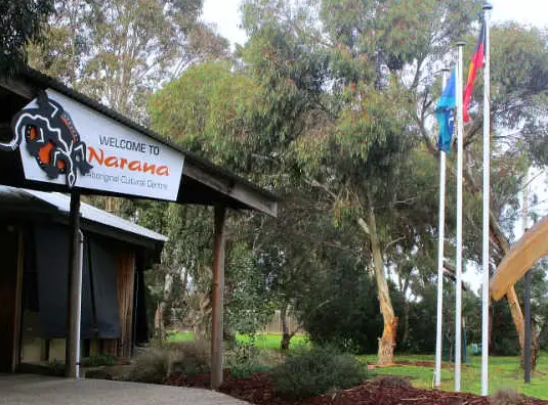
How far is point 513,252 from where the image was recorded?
39.6ft

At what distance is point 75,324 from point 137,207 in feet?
59.0

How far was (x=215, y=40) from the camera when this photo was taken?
114 feet

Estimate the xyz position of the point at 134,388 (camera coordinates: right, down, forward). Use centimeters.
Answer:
(-215, 287, 1187)

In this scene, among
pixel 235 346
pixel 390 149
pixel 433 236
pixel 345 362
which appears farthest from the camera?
pixel 433 236

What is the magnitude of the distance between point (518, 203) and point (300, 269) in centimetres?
781

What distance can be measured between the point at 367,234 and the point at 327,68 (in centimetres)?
658

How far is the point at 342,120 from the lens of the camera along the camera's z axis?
20.6 metres

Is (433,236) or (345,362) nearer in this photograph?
(345,362)

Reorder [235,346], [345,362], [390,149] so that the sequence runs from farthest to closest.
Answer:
[390,149], [235,346], [345,362]

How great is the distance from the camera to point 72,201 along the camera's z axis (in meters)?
12.6

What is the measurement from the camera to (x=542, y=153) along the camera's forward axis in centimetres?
2378

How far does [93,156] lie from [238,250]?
14.9 m

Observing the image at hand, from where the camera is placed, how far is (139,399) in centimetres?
1066

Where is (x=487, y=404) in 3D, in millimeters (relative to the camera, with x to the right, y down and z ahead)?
(2471, 2346, 8780)

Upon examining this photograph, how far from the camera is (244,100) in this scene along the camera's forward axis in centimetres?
2225

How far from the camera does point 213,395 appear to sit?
11.3 metres

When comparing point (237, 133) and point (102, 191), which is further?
point (237, 133)

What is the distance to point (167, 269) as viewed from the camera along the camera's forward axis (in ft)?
93.5

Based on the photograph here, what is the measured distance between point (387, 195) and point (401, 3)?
5.59 meters

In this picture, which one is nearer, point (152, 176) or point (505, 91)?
point (152, 176)

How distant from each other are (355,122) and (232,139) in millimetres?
4156

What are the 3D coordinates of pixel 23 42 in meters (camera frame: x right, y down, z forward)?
(-2.41, -1.54, 7.55)
